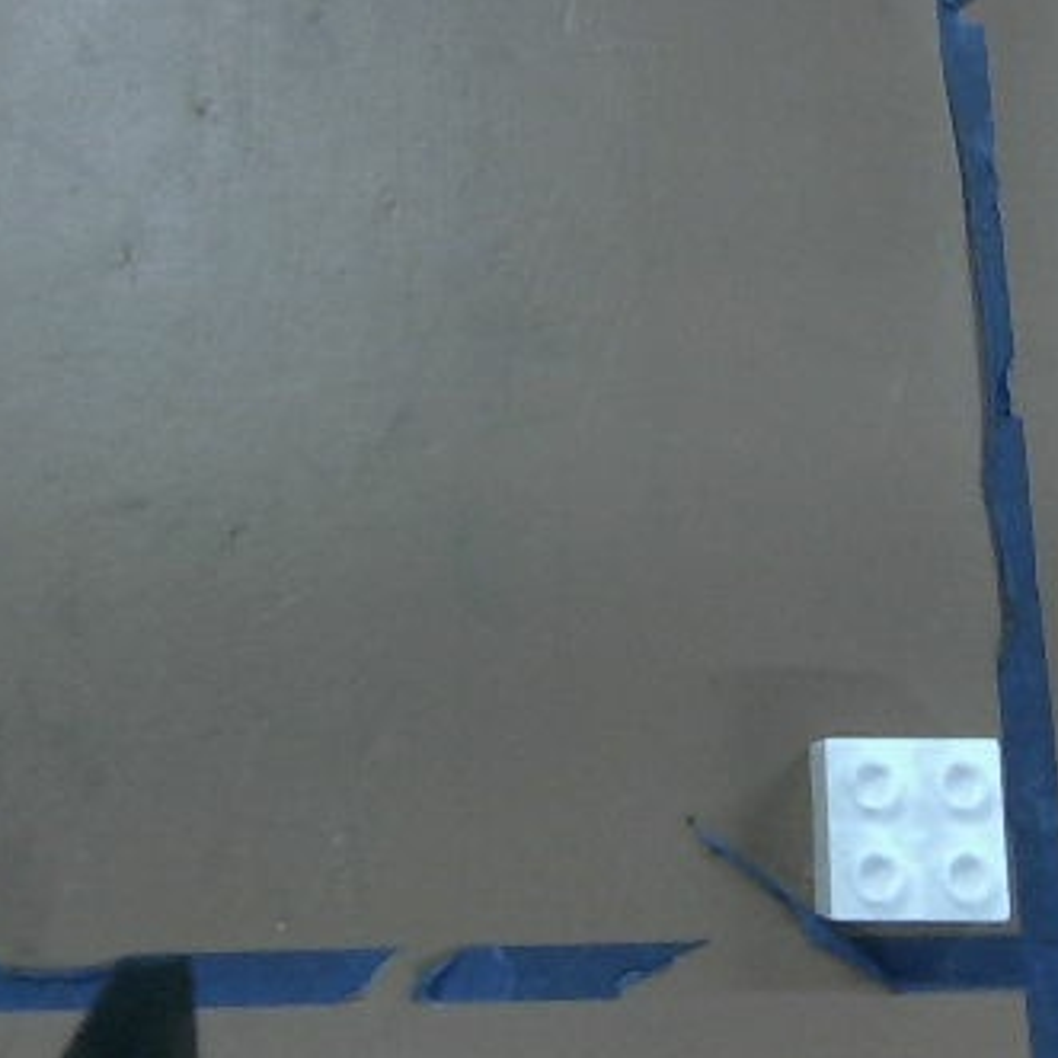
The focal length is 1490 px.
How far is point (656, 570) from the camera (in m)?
0.303
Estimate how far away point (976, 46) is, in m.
0.329
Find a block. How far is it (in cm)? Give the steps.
Location: (912, 819)
Edge pixels: (816, 831), (1005, 831)
Size in pixels = 1005 - 816 = 189 px
Actual size ≈ 3.4 cm
Distance = focal length · actual size / size in pixels = 1490 · 3.4 / 189 = 26.8 cm
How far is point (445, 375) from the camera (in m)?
0.314
